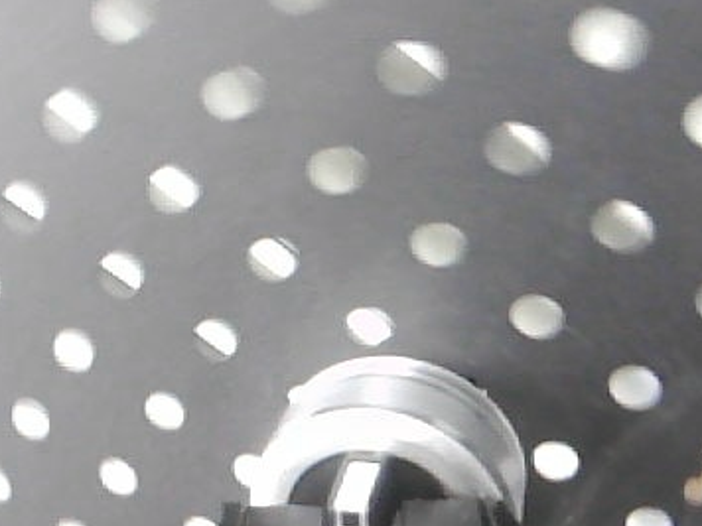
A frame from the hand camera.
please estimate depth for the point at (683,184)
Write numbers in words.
five inches
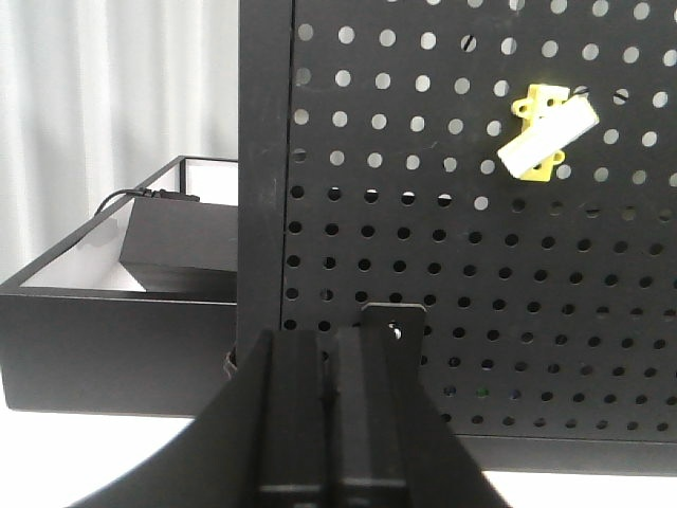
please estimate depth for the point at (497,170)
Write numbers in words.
nine inches
